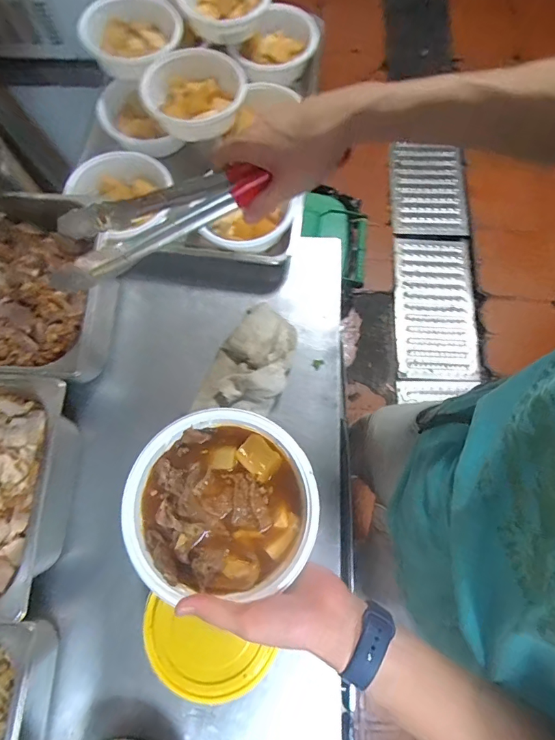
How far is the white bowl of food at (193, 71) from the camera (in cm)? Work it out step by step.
Endpoints: (138, 94), (246, 94)
Real size ≈ 18.2 cm
Size in pixels = 246 − 138 = 108 px
Focal length ≈ 430 px
Depth = focal length × real size / size in pixels = 430 × 18.2 / 108 = 72.5 cm
